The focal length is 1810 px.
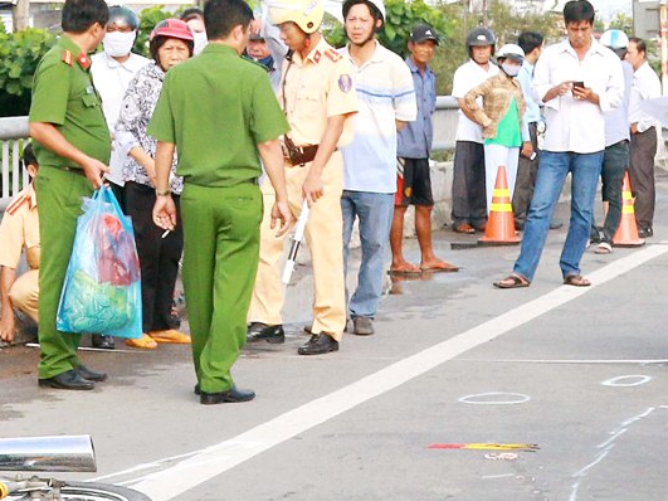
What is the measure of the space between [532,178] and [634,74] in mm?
1559

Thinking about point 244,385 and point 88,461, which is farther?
point 244,385

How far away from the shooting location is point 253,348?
34.1ft

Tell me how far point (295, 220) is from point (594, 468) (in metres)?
2.90

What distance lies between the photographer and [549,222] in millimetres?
12563

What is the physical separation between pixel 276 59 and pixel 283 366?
2770mm

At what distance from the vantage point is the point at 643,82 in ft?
55.3

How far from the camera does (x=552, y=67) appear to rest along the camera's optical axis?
42.8 ft

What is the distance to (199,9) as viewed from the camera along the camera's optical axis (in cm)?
1274

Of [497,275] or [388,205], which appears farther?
[497,275]

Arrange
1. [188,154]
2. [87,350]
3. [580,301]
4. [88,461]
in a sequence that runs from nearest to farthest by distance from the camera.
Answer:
1. [88,461]
2. [188,154]
3. [87,350]
4. [580,301]

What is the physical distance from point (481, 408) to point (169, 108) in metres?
2.06

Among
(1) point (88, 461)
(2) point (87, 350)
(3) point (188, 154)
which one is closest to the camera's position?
(1) point (88, 461)

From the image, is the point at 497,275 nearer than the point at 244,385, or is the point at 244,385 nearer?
the point at 244,385

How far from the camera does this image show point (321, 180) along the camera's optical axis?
989cm

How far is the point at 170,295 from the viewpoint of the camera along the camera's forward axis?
10.7 metres

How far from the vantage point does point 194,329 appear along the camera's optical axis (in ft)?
28.4

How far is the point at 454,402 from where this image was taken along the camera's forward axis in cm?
850

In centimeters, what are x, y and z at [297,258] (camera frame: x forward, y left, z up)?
(1272, 26, -6)

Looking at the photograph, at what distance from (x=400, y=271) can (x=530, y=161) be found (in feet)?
14.7

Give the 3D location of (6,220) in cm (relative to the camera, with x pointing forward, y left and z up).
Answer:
(1004, 180, 16)

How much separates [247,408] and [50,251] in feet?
4.26

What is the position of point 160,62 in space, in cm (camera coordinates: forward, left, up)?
(1025, 98, 106)
